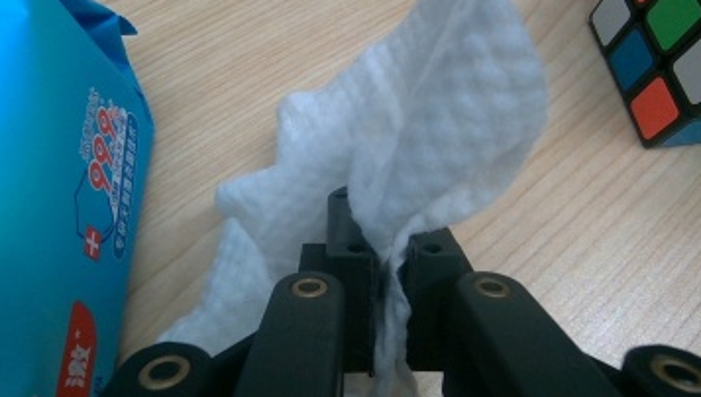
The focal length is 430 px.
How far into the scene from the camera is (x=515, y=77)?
0.066 m

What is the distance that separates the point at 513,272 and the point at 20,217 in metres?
0.114

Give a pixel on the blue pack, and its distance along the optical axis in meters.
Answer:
(8, 215), 0.067 meters

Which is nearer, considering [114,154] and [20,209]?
[20,209]

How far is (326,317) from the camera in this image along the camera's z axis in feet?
0.210

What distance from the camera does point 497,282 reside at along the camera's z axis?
0.072 metres

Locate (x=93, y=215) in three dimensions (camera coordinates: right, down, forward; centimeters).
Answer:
(-5.6, 0.4, 9.0)

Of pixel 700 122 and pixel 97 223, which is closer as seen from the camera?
pixel 97 223

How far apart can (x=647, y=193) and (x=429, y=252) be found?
92 millimetres

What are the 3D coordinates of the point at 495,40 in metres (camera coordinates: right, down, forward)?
(0.022, -0.024, 0.064)

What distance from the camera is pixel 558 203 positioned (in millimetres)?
129

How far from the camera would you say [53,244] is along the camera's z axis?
0.252ft

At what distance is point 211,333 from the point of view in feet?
0.290

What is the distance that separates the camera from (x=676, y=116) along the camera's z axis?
0.126 m

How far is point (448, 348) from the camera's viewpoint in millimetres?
75

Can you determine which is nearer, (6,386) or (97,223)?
(6,386)

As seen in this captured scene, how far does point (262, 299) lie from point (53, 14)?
0.072 meters

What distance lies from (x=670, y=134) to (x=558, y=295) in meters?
0.061

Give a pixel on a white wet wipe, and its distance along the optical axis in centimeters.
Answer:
(431, 138), 7.4 centimeters

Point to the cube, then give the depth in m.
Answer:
(682, 50), 0.121 m
